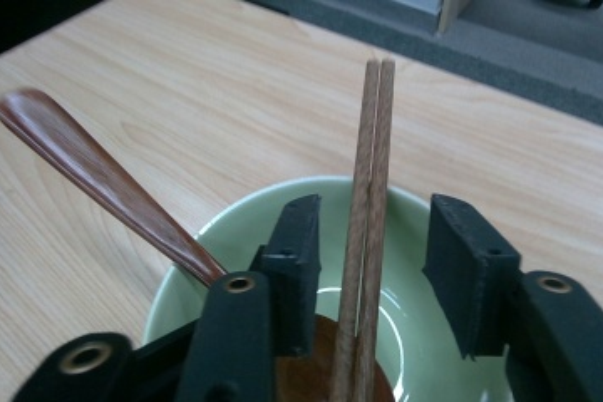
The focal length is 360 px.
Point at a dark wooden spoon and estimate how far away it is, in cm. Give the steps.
Pixel: (97, 180)
Edge pixels: (97, 201), (125, 169)
Size in pixels = √((125 - 97)² + (201 - 169)²) = 43 px
Real size ≈ 1.4 cm
Distance = focal length · real size / size in pixels = 360 · 1.4 / 43 = 11.7 cm
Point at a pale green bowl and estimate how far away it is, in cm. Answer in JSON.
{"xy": [242, 205], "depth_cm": 14.7}
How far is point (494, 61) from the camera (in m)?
1.277
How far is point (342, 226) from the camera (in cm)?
16.6
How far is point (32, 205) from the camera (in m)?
0.230
